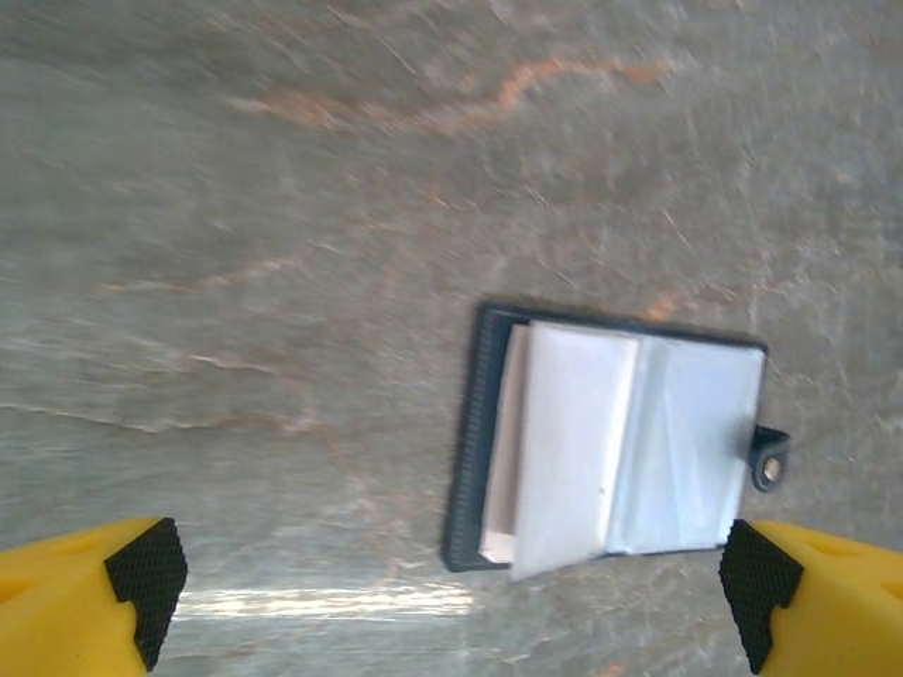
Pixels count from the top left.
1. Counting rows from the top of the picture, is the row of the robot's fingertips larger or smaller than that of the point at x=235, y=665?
Smaller.
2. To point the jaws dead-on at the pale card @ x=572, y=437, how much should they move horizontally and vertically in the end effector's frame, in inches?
Right: 1.9 inches, down: 2.3 inches.
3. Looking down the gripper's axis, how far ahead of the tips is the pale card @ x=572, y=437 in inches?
About 4.5 inches.
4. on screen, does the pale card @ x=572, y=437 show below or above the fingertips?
Above.
